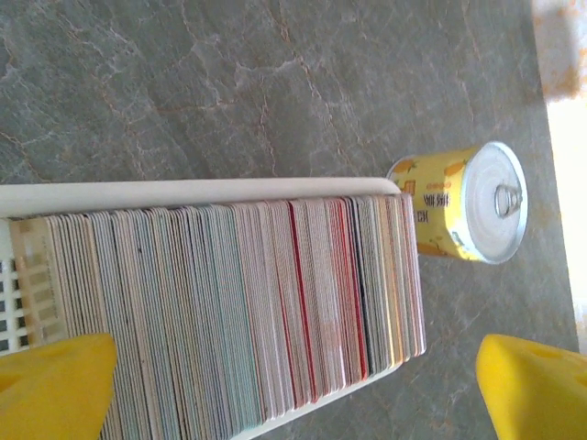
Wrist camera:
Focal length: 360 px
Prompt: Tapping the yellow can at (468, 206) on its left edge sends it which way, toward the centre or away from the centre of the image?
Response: away from the centre

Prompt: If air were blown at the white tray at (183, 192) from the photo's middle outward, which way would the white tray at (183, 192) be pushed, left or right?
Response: left

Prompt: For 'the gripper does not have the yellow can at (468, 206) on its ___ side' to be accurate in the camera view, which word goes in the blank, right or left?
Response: left

